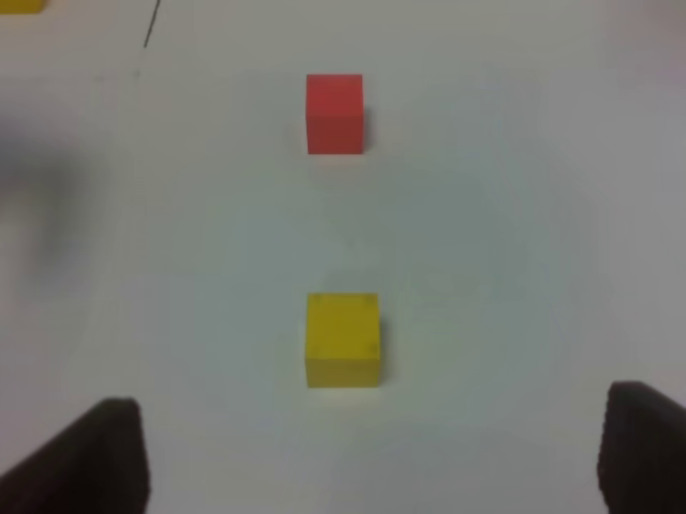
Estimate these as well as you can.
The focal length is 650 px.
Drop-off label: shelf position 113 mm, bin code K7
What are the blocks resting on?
The blocks are resting directly on a flat, pale surface.
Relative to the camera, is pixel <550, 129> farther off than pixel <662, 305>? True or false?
true
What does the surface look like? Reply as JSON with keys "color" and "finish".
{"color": "light grey", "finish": "smooth"}
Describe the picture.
A close view from above shows colored blocks on a pale, smooth surface, with dark, blurry gripper fingers at the bottom corners.
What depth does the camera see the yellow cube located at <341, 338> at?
34.6 cm
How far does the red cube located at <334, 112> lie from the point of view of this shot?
43.9 cm
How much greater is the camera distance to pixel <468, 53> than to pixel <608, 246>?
11.4 cm
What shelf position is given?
The shelf position given is 113 mm.
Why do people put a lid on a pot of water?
A lid traps heat and steam, so the water boils faster.
